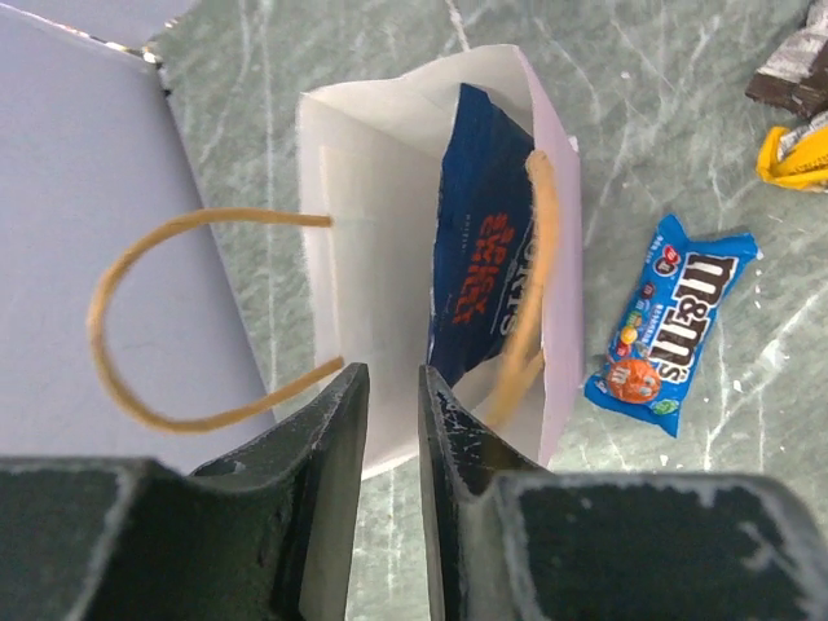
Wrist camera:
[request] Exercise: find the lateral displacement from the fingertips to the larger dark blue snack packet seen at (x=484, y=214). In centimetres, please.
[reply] 3 centimetres to the right
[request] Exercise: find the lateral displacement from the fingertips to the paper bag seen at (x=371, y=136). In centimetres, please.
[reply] 2 centimetres to the left
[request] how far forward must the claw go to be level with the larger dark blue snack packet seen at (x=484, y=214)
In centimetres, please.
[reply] 10 centimetres
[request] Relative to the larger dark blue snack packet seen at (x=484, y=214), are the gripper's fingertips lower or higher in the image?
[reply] lower
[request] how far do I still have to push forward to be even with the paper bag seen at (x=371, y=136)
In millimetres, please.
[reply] 113 millimetres
